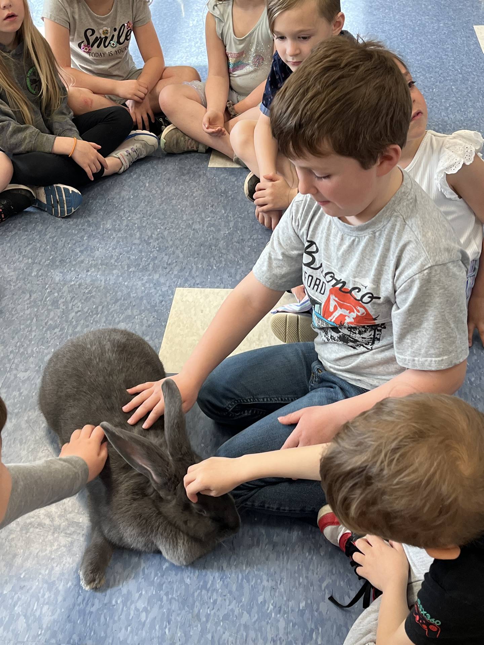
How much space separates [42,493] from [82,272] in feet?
2.91

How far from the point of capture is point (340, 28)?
150 centimetres

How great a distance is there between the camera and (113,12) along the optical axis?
210cm

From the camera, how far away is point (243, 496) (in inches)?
42.4

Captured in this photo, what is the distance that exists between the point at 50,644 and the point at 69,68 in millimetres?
2010

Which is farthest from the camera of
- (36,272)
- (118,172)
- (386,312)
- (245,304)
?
(118,172)

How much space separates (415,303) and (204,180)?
4.46 feet

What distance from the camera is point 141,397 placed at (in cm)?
106

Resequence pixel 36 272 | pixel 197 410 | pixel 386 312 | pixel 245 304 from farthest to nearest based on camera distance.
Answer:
pixel 36 272, pixel 197 410, pixel 245 304, pixel 386 312

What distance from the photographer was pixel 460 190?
121cm

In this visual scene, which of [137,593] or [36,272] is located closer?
[137,593]

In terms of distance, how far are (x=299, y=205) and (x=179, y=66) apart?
5.80 ft

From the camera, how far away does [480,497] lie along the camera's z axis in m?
0.58

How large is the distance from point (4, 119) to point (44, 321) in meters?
0.78

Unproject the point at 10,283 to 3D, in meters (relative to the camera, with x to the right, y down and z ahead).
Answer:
(-0.72, -0.12, 1.68)

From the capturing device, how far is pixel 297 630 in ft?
3.15

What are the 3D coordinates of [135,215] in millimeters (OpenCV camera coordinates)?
(-371, -373, 1890)

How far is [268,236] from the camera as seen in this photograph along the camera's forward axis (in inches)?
69.1

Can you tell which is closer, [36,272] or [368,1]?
[36,272]

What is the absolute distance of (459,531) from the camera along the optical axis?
1.96 ft

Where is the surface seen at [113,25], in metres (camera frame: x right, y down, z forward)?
(-0.50, -1.17, 2.13)

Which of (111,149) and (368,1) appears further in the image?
(368,1)

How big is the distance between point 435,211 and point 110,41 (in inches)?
72.7
